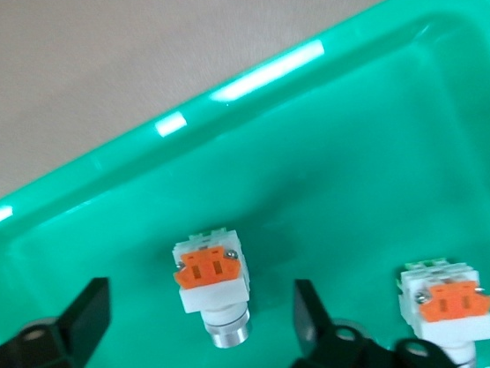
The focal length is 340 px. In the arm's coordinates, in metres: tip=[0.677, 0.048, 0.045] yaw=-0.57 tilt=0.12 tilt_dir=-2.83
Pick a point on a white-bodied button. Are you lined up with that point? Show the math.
White-bodied button: at (212, 284)
Spot straight below the gripper: (207, 268)
Gap right in the picture ~ 0.002 m
Gap up in the picture ~ -0.008 m
Picture right, in the arm's axes = (cos(yaw), sin(yaw)) = (cos(-0.57), sin(-0.57)) = (0.842, -0.540)
Picture up, in the arm's axes = (-sin(yaw), cos(yaw)) = (0.540, 0.842)
Move = gap right * picture right + gap up * picture up = 0.002 * (0.842, -0.540) + (-0.008) * (0.540, 0.842) = (-0.003, -0.008) m
New position = tip + move = (0.677, 0.048) + (-0.003, -0.008) = (0.674, 0.040) m
Length of the move = sqrt((-0.003)**2 + (-0.008)**2) = 0.009 m
Lined up (within 0.02 m)? 0.009 < 0.02, so yes
